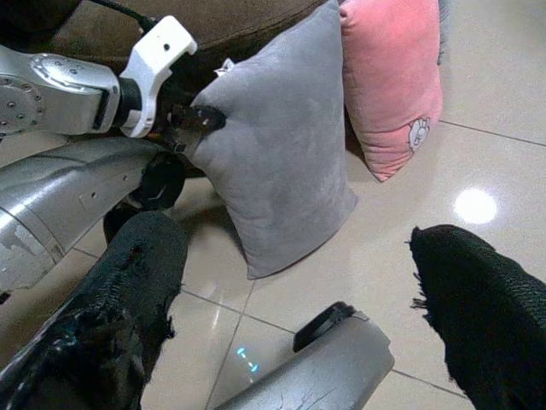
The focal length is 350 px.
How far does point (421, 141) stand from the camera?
2.388 feet

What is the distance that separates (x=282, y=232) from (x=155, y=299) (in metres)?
0.532

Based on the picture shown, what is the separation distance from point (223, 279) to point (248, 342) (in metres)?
0.124

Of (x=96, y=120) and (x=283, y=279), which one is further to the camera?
(x=283, y=279)

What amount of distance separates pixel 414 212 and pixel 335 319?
0.435 meters

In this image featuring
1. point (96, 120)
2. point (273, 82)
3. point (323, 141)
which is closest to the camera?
point (96, 120)

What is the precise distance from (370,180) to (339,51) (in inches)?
12.96

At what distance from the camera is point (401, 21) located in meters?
0.540

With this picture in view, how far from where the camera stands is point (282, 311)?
25.27 inches

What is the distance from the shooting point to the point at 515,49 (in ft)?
2.873

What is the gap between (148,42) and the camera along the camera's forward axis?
12.86 inches

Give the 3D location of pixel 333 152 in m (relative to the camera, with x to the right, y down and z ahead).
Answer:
(0.098, -0.080, 0.552)

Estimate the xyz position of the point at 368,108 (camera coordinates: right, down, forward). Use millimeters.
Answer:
(168, -167, 611)

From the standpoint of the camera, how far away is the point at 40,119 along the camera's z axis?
284 mm

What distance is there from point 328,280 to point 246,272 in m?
0.157

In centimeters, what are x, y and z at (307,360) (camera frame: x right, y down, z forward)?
(2.5, 10.9, 24.5)

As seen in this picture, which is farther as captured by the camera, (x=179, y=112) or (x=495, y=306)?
(x=179, y=112)

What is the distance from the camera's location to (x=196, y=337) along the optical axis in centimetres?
64.1

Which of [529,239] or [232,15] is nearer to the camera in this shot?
[232,15]

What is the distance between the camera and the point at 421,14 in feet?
1.841

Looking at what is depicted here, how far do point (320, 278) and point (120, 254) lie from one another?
0.612 m

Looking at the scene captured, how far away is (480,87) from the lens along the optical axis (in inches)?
32.75

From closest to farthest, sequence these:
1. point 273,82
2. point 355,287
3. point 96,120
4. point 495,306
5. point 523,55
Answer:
1. point 495,306
2. point 96,120
3. point 273,82
4. point 355,287
5. point 523,55
